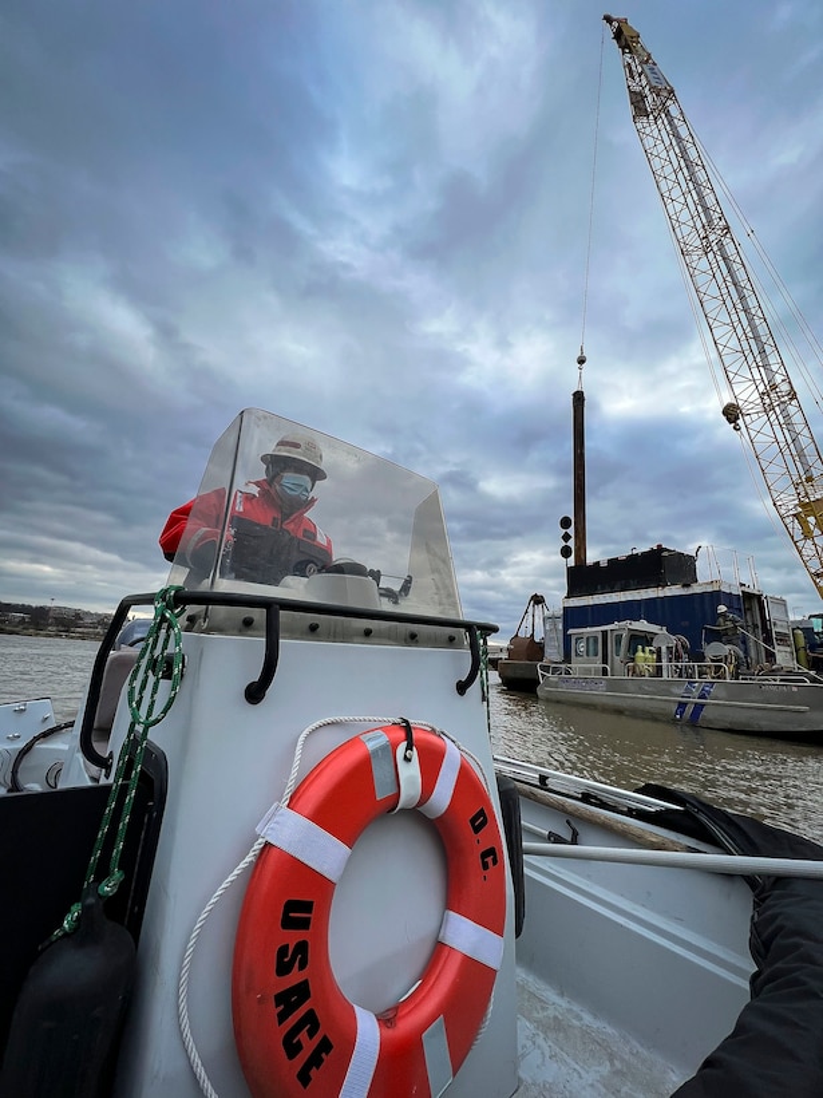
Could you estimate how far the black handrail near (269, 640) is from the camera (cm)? 144.2
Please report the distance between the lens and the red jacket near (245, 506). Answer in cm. 177.6
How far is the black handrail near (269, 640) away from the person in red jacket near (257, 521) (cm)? 48.2
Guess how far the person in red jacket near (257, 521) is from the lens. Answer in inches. 70.9
